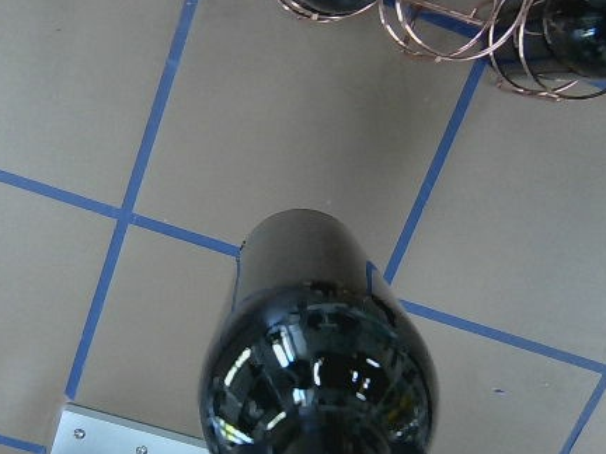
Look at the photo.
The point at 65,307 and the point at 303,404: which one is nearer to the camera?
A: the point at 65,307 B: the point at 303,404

B

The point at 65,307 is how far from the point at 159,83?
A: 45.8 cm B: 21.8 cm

B

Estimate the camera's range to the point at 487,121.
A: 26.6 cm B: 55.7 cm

B

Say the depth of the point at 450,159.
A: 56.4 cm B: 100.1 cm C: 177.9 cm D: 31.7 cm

A

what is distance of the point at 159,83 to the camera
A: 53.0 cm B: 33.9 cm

A

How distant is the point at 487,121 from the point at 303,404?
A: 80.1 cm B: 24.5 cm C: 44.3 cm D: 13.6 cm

C

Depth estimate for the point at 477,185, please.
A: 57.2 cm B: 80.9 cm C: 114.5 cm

A

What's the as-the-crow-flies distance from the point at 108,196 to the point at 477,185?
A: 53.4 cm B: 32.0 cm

B

